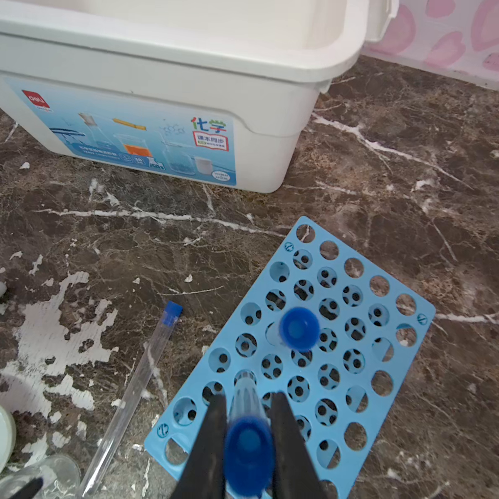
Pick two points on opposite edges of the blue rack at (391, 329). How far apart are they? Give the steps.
Actual span ≈ 13.4 cm
Edges: (220, 332), (374, 440)
Span in the image = √((374 - 220)² + (440 - 332)²) = 188 px
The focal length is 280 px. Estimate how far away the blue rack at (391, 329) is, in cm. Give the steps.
Distance = focal length × actual span / span in the image = 280 × 13.4 / 188 = 20.0 cm
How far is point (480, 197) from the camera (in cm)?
31.6
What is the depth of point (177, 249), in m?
0.29
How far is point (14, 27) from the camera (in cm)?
15.2
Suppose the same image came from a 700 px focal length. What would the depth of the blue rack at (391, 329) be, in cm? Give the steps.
Distance = focal length × actual span / span in the image = 700 × 13.4 / 188 = 49.9 cm
